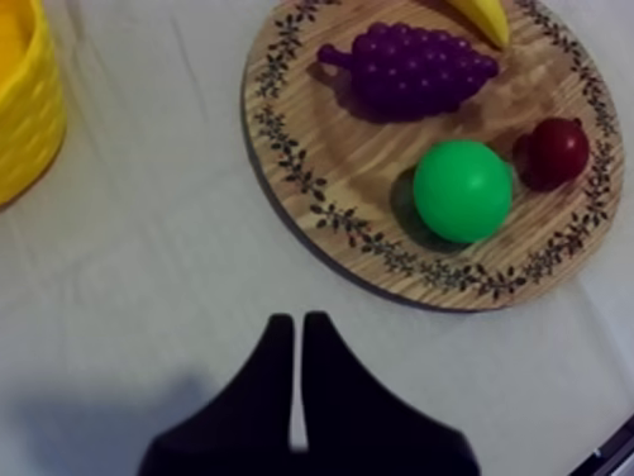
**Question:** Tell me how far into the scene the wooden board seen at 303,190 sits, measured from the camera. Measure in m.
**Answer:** About 0.339 m.

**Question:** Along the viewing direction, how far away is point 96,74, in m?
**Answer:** About 0.371 m.

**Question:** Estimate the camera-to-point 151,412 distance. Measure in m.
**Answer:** About 0.303 m.

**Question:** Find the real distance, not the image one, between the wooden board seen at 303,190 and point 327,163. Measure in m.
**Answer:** About 0.029 m.

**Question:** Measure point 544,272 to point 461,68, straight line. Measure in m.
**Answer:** About 0.162 m.

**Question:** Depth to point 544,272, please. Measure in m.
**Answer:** About 0.333 m.

